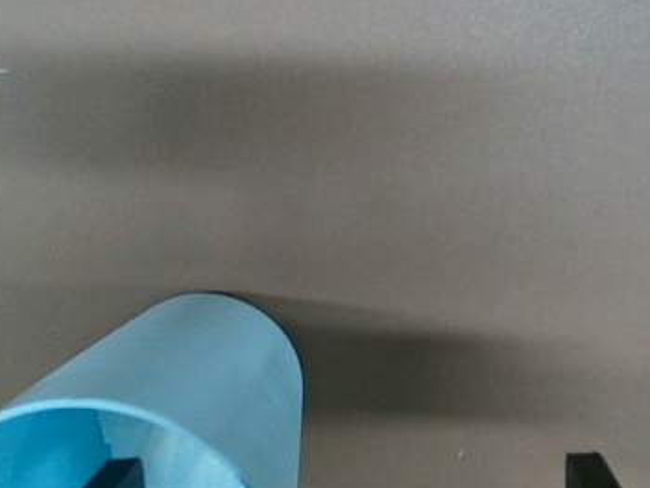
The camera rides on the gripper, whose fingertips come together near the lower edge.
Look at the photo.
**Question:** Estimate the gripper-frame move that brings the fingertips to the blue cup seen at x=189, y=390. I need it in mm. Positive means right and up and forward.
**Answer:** [-36, 20, -6]

